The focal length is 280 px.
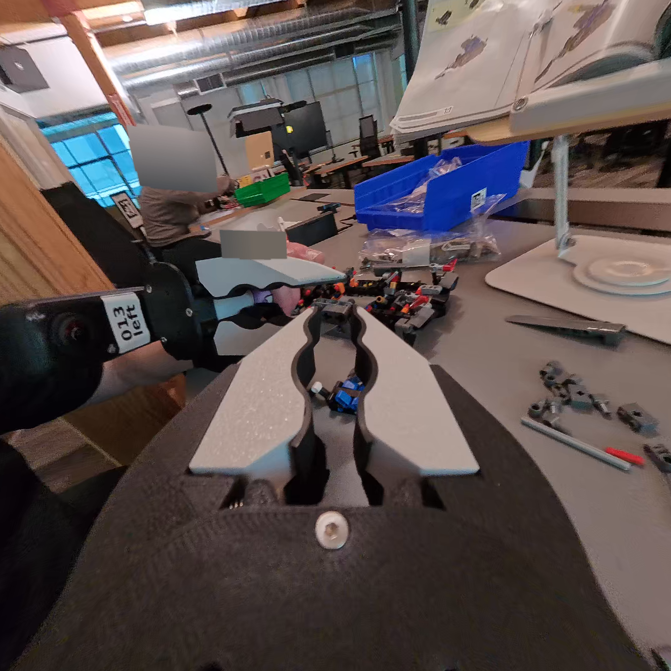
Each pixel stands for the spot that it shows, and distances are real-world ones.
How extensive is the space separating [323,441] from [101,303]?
18.5cm

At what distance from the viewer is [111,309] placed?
18.7 cm

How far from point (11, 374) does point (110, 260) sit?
48.43 inches

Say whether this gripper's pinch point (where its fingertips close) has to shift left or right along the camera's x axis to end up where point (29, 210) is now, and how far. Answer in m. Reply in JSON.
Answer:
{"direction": "left", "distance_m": 0.498}

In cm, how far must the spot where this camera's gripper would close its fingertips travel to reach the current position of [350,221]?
71.6

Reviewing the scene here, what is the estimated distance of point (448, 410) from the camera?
7.8cm

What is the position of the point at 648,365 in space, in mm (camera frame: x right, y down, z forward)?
(236, 22, 213)

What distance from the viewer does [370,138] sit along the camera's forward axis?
491.0cm

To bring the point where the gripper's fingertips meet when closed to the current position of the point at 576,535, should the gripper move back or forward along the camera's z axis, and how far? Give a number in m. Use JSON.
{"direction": "back", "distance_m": 0.100}

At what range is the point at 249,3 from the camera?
3.487 metres

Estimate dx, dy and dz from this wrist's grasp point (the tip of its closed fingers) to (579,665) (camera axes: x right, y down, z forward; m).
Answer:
(0.031, 0.058, -0.116)

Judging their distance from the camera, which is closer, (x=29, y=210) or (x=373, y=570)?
(x=373, y=570)

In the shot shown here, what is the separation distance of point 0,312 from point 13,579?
18.8 centimetres

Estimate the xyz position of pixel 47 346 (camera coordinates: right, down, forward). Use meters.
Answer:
(-0.148, 0.005, 0.145)

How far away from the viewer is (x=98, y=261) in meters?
1.052

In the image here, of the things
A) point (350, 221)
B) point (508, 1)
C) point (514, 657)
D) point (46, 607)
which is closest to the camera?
point (514, 657)

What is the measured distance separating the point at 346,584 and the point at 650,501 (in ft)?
0.669

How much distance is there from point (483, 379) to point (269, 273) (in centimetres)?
19.8

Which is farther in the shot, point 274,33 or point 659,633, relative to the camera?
point 274,33

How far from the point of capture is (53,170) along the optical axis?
404.1 centimetres

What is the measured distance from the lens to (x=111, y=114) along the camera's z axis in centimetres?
469.2

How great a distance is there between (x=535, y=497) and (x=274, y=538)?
5.3cm

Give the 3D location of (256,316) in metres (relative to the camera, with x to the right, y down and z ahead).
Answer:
(-0.057, -0.014, 0.203)

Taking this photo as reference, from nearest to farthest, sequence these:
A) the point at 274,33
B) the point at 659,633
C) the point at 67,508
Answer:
1. the point at 659,633
2. the point at 67,508
3. the point at 274,33

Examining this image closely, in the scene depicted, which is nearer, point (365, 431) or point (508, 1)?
point (365, 431)

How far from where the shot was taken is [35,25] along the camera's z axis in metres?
3.288

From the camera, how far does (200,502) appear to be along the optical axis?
0.186ft
